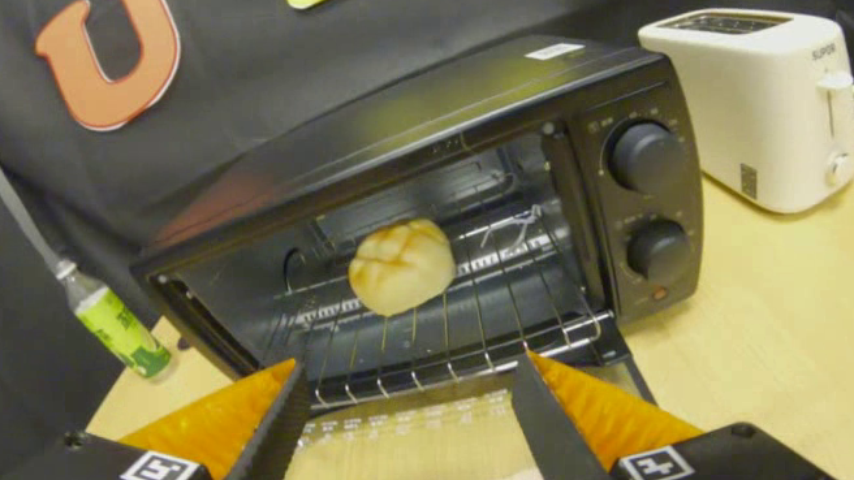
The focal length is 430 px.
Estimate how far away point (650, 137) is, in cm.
16.1
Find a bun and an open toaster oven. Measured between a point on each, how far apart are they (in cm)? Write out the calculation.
Bun: at (401, 264), depth ≈ 25.3 cm
Open toaster oven: at (464, 220), depth ≈ 41.0 cm
Offset in the image plane ≈ 6.4 cm
Depth offset = 41.0 - 25.3 = 15.7 cm
Distance = √(offset in the image plane² + depth offset²) = √(6.4² + 15.7²) = 17.0 cm
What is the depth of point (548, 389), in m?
0.114
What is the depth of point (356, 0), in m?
0.525
